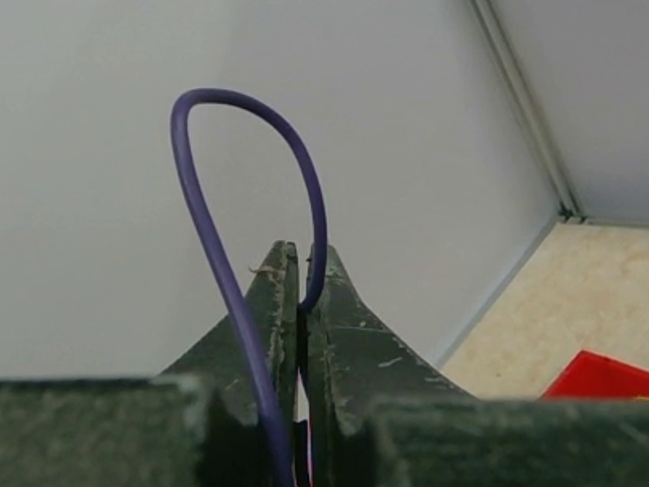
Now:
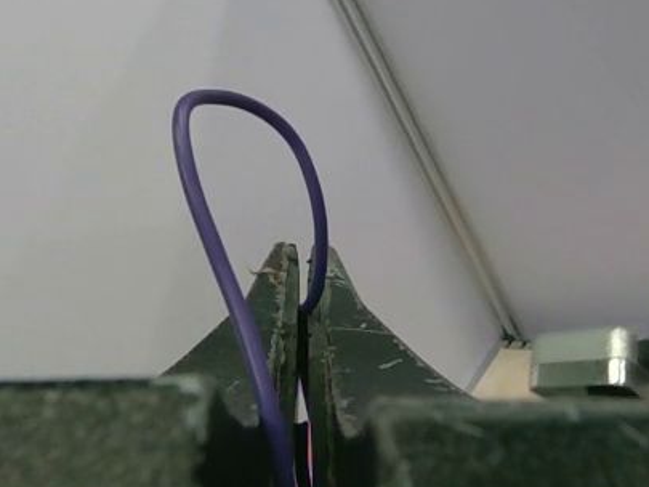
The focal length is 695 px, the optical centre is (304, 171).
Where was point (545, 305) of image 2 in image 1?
[609, 181]
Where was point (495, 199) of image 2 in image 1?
[563, 62]
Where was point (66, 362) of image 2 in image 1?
[95, 215]
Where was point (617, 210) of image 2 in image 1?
out of view
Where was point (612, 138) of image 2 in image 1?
out of view
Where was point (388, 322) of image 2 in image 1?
on the gripper
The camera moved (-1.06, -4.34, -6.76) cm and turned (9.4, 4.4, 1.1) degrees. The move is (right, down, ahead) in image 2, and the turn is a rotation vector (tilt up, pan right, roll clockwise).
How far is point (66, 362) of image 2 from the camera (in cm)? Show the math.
Same point in image 1: (95, 215)
Lens distortion: small
Without the rotation = (95, 215) rotated by (-9.4, -4.4, -1.1) degrees = (31, 339)
Parallax in x = 31 - 66 = -35 px
Pixels from centre = 31 - 304 = -273 px
Depth = (focal length * move right - pixels from centre * move ahead) / parallax = (695 * (-1.06) - (-273) * (-6.76)) / (-35) = (-736.7 - 1845.48) / (-35) = -2582.18 / (-35) = 73.8 cm
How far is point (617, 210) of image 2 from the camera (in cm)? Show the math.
Same point in image 1: out of view, so can't triangulate
Depth: about 98.8 cm
